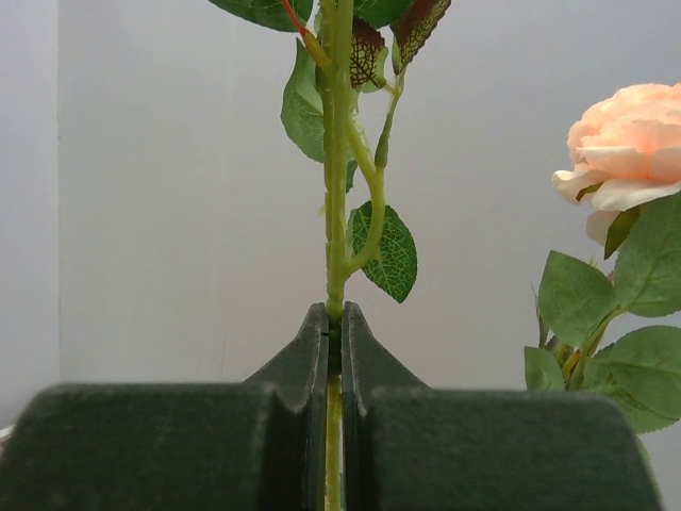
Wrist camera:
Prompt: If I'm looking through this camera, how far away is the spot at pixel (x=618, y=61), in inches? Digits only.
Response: 16.4

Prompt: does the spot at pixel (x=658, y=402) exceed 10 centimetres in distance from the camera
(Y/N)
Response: Y.

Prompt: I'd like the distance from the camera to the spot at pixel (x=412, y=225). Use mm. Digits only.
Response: 521

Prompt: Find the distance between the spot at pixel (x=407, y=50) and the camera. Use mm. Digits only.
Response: 116

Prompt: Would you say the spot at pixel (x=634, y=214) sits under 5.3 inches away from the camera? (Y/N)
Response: N.

